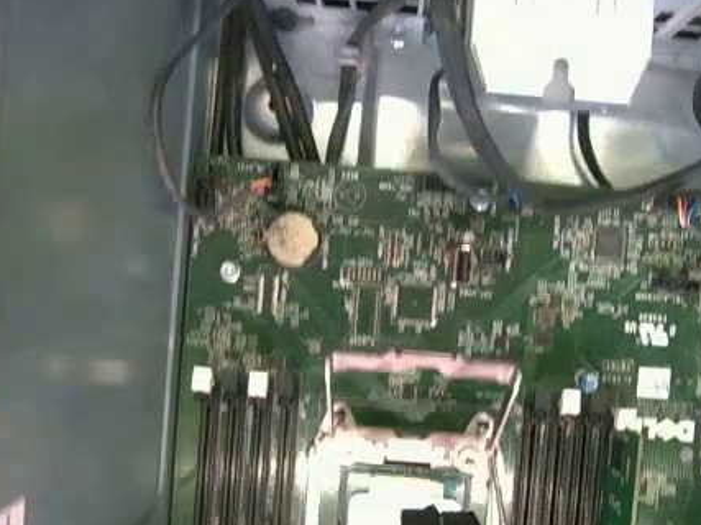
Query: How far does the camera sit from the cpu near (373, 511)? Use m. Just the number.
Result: 0.247
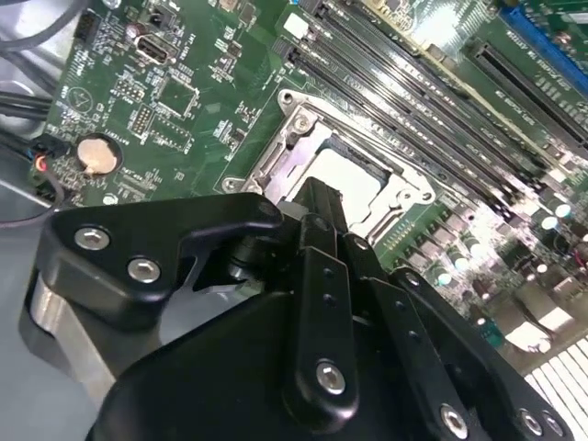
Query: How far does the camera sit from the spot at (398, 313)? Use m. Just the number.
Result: 0.090
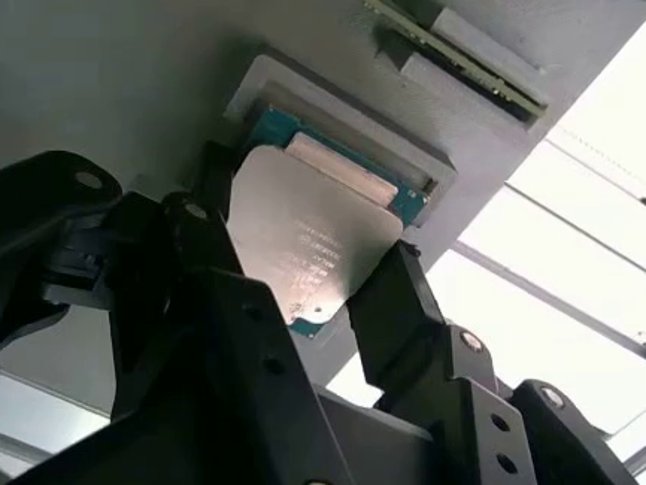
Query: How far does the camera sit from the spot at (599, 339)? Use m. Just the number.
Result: 0.203
